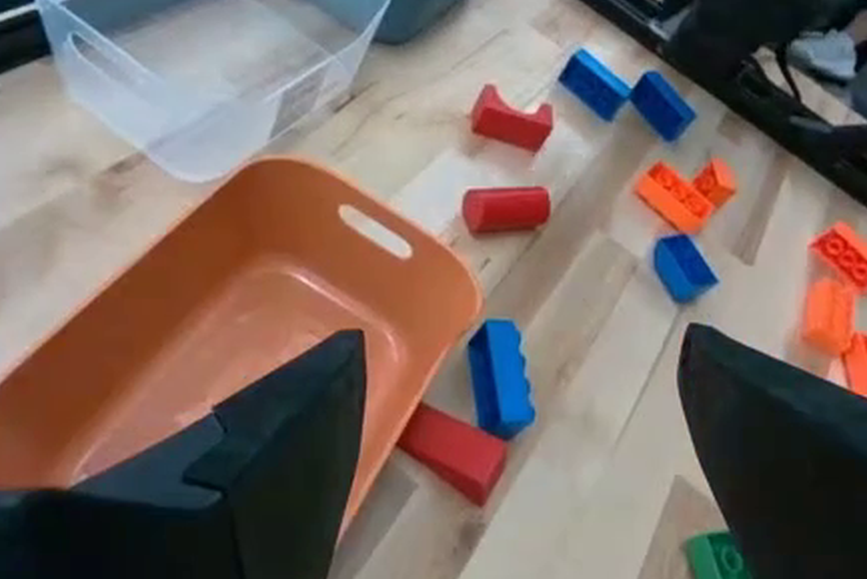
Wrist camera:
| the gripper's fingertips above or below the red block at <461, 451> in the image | above |
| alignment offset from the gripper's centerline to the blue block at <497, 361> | 1.1 centimeters right, then 13.4 centimeters down |
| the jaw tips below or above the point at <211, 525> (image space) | above |
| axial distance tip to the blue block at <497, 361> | 23.6 centimeters |
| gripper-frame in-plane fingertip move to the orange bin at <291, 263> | 11.3 centimeters left, then 8.6 centimeters down |
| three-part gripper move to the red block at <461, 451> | 1.0 centimeters left, then 16.9 centimeters down, then 19.8 centimeters forward |
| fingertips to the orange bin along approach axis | 26.7 centimeters |
